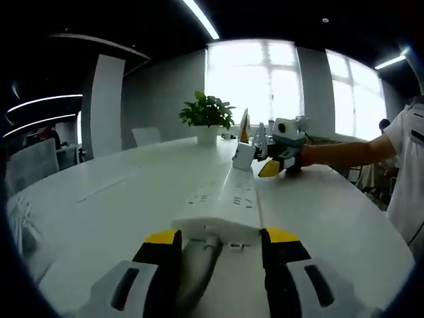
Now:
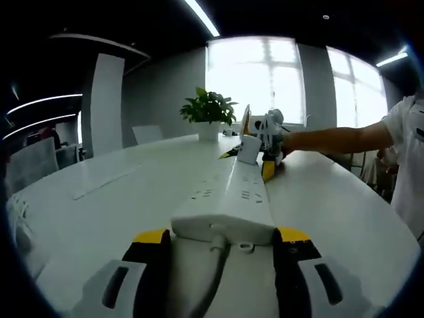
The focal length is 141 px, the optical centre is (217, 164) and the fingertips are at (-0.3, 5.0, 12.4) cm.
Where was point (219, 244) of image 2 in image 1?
[212, 243]
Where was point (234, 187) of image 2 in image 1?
[227, 192]
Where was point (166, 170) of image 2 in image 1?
[166, 174]
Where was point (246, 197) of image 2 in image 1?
[238, 202]
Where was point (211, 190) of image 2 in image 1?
[207, 195]
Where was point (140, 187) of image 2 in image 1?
[141, 190]
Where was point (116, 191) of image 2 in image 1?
[119, 194]
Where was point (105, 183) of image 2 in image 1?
[107, 186]
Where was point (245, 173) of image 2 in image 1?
[239, 179]
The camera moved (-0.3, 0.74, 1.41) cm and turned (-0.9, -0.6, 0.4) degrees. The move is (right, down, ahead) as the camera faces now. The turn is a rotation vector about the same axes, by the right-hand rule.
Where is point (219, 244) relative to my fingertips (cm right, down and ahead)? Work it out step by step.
In image 1: (212, 243)
Lens distortion: too large to triangulate
Depth by eye ~ 9.4 cm
Right of the camera ~ 0.2 cm
Down from the camera ~ 6.0 cm
Offset = (right, down, depth) - fingertips = (0.2, 6.0, 9.4) - (-0.3, 5.0, 12.4) = (0.5, 1.0, -3.0) cm
Between the fingers? maybe
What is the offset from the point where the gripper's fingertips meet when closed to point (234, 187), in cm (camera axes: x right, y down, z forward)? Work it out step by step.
In image 1: (227, 192)
Lens distortion: small
With the camera's turn undone = (227, 192) rotated by (0.9, 0.6, -0.4) degrees = (229, 190)
Disparity in x = 229 - 234 = -5 px, too small to triangulate
Depth by eye ~ 15.2 cm
Right of the camera = (x - centre x) * depth / focal length = (234 - 217) * 15.2 / 141 = 1.8 cm
Down from the camera = (y - centre y) * depth / focal length = (187 - 164) * 15.2 / 141 = 2.5 cm
Offset = (right, down, depth) - fingertips = (1.8, 2.5, 15.2) - (-0.3, 5.0, 12.4) = (2.1, -2.5, 2.8) cm
Between the fingers? no
